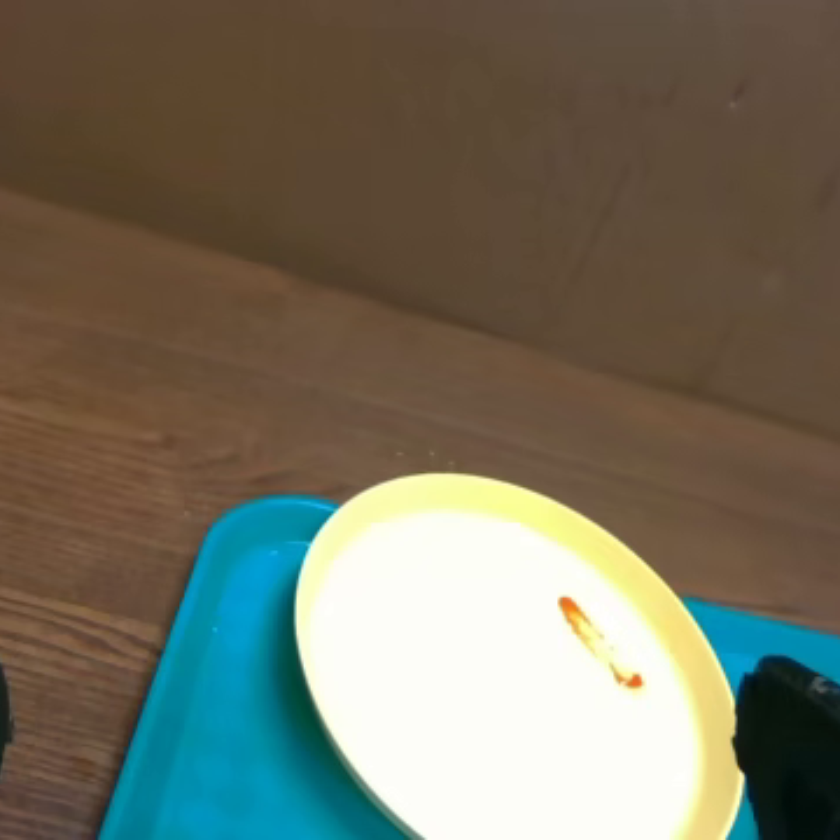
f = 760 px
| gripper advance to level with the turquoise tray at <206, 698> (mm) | 129 |
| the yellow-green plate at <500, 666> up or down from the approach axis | down |
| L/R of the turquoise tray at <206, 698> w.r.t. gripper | left |
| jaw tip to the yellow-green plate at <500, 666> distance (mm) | 234 |
